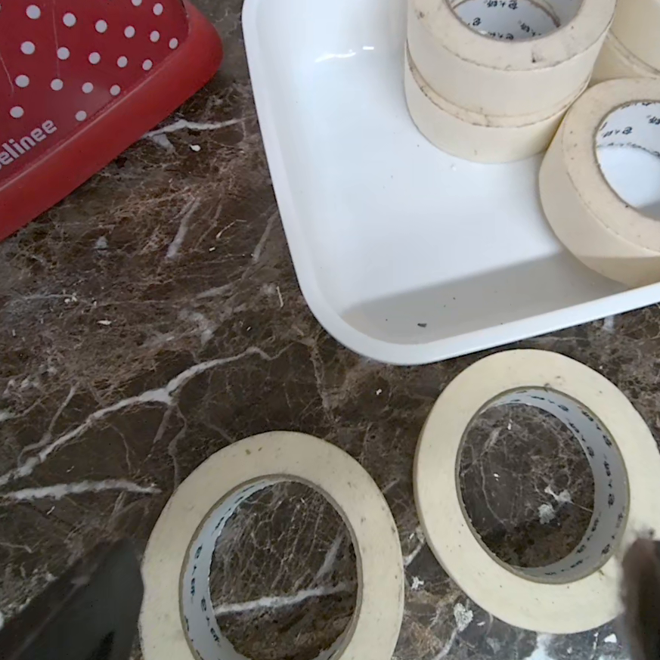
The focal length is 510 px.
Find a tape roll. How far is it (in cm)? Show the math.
Position in the image: (559, 597)
Edge pixels: (472, 599), (605, 378)
Span in the image = √((605 − 472)² + (599 − 378)²) = 258 px
Actual span ≈ 11.3 cm
Distance = focal length × actual span / span in the image = 510 × 11.3 / 258 = 22.3 cm
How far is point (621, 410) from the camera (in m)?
0.246
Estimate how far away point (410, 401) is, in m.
0.284
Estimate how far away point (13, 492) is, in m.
0.268
